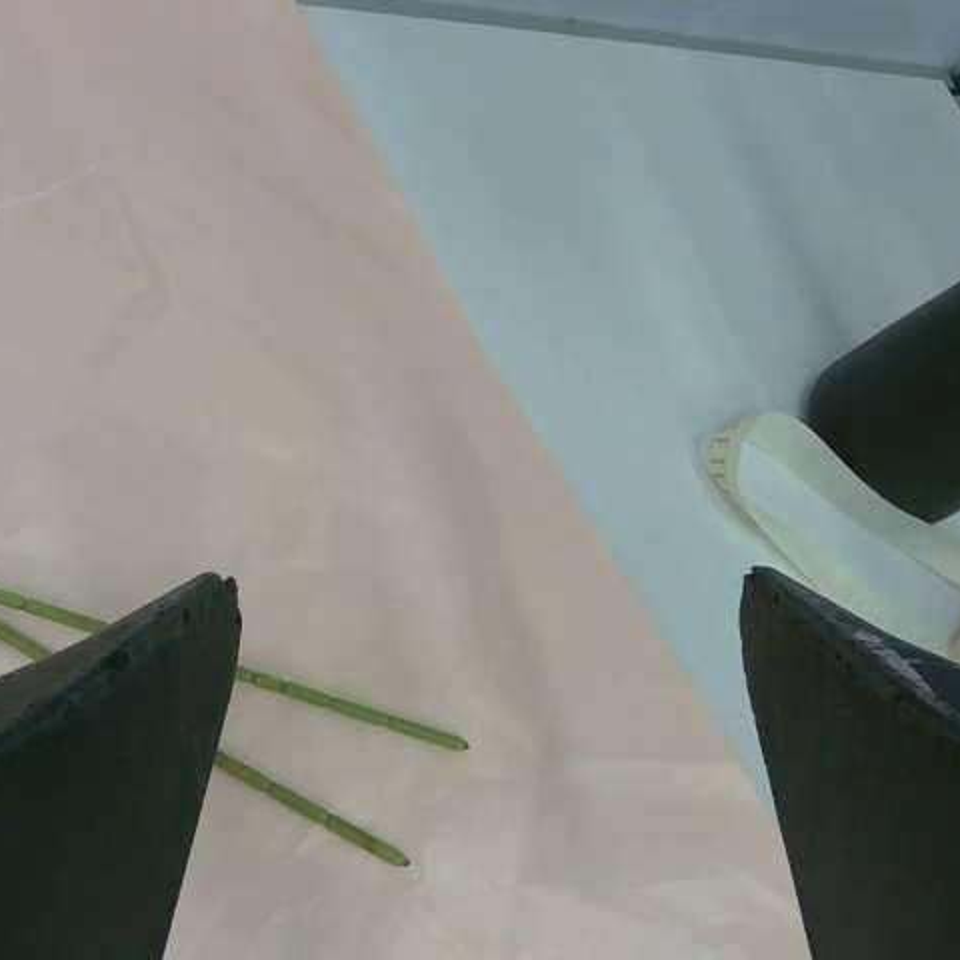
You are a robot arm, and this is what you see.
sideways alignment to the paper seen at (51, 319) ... left 6.4 in
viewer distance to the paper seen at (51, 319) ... 12.5 in
